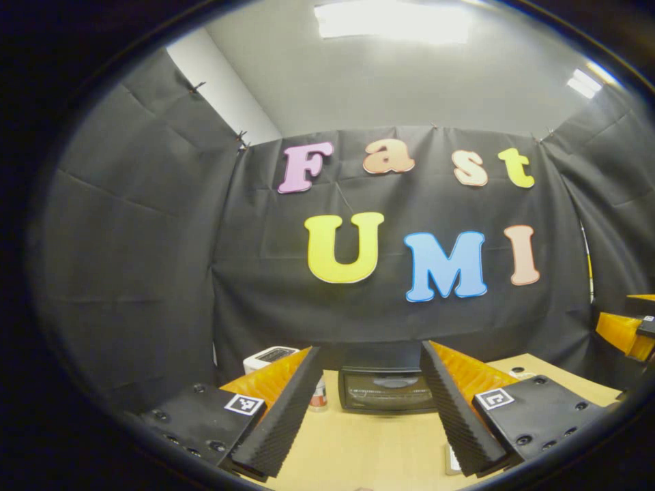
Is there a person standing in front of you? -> No, nobody is in view.
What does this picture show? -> It shows a gripper's two fingers over a light wooden table, in front of a black cloth backdrop with colourful letters on it.
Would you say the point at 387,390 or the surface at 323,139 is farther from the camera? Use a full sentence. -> Of the point at 387,390 and the surface at 323,139, the more distant from the viewpoint is the surface at 323,139.
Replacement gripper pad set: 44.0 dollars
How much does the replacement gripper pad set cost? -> The replacement gripper pad set costs 44.0 dollars.
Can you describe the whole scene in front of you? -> I see a fisheye view of a light wooden table surrounded by black cloth, with colourful letters spelling 'Fast UMI' on the back wall. My two gripper fingers, with orange and black parts, reach in from the bottom, and a few objects including a dark one and a white one sit on the table. Bright lights shine from the ceiling above.
